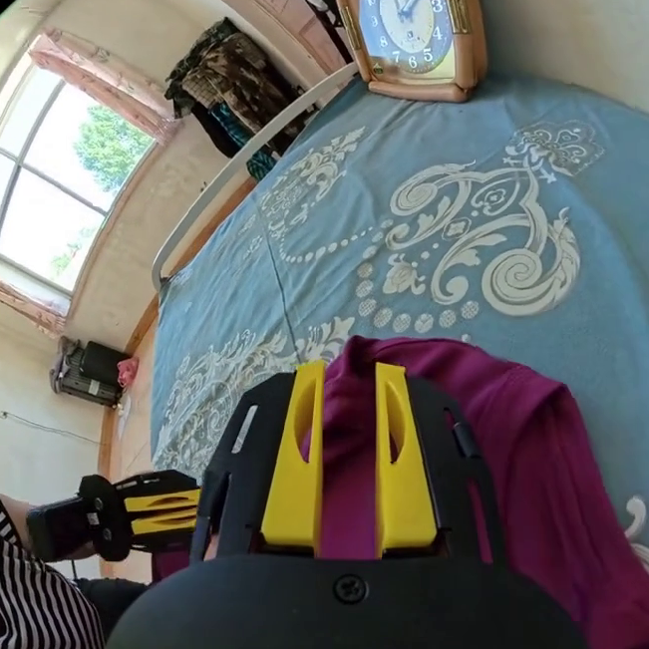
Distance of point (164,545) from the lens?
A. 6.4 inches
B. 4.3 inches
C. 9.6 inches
A. 6.4 inches
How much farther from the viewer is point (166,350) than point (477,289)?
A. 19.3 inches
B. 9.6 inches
A. 19.3 inches
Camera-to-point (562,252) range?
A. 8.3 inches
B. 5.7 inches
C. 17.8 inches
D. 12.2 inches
A. 8.3 inches
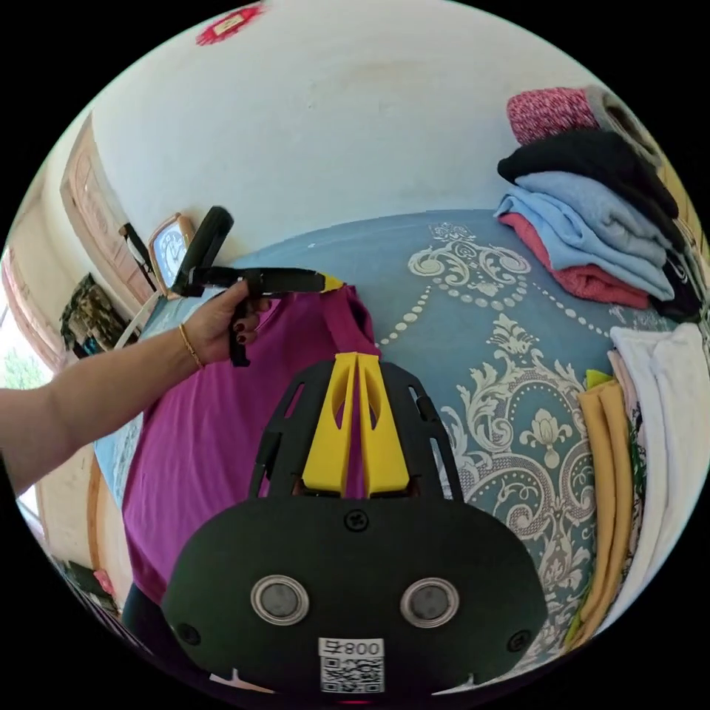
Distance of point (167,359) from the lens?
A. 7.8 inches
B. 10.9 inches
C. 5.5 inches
A. 7.8 inches
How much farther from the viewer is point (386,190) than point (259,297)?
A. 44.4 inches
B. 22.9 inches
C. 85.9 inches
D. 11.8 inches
D. 11.8 inches
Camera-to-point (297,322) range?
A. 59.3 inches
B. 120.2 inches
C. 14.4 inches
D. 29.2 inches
C. 14.4 inches
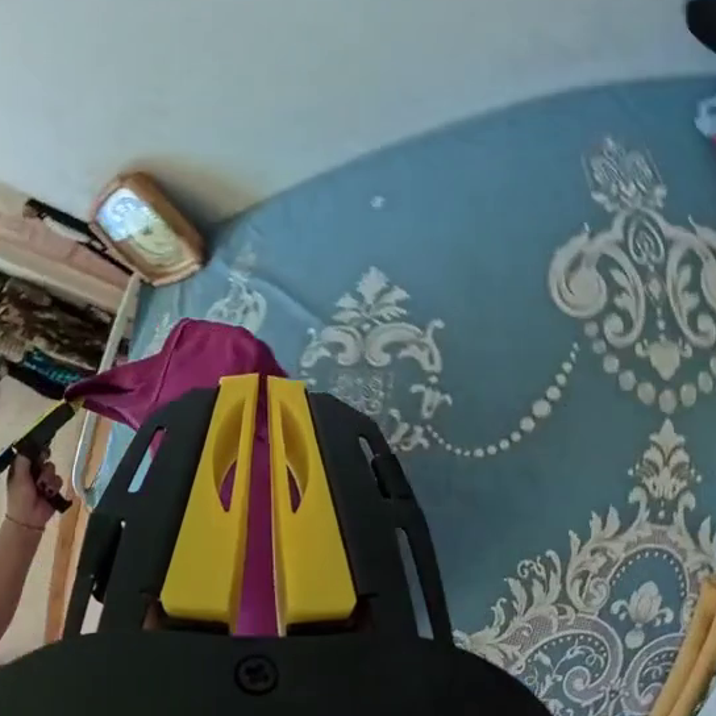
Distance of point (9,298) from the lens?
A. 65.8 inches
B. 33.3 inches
A. 65.8 inches
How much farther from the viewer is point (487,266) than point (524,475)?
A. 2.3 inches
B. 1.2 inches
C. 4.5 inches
C. 4.5 inches
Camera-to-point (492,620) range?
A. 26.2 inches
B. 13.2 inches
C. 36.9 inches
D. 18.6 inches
B. 13.2 inches
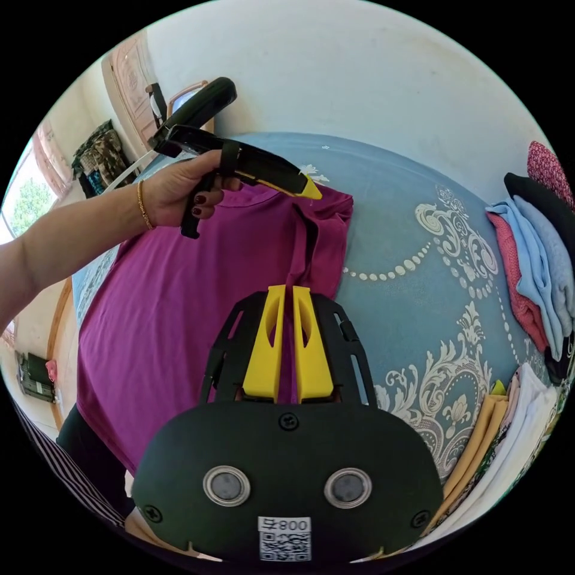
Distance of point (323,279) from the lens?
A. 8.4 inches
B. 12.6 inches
A. 8.4 inches
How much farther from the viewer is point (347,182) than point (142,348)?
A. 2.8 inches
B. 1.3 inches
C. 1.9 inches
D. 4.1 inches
D. 4.1 inches
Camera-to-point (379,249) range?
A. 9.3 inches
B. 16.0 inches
A. 9.3 inches
